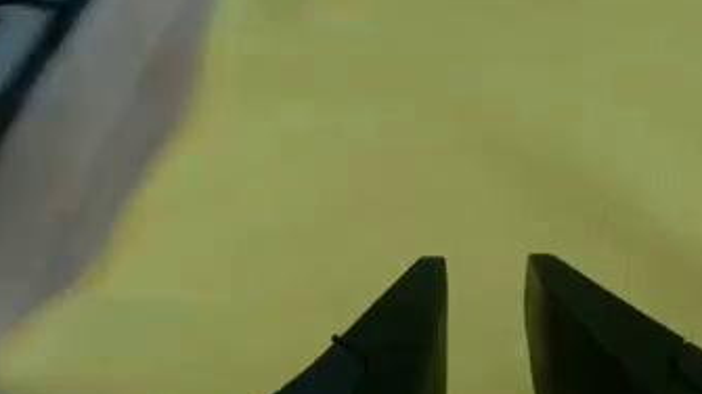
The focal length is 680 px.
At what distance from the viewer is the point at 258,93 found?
207 mm

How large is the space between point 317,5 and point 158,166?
0.242ft

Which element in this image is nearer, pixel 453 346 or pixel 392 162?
pixel 453 346

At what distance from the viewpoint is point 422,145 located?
0.591 ft

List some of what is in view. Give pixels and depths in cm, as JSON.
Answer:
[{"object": "cloth", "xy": [690, 80], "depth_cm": 16.5}]

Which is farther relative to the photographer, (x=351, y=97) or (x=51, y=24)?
(x=51, y=24)

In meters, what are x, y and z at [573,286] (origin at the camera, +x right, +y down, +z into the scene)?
(0.030, 0.012, 0.090)

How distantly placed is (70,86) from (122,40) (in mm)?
25

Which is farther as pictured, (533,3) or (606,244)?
(533,3)

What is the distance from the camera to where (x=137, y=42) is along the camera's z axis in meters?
0.251

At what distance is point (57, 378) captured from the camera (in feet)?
0.548

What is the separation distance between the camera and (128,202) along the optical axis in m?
0.200

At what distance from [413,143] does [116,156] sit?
94 mm

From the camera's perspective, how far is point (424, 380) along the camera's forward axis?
68 mm

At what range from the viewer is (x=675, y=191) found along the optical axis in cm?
14.8

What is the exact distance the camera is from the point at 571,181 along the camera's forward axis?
0.159m

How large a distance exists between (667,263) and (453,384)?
52mm

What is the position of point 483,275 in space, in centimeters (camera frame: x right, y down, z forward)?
(3.0, 1.8, 15.3)
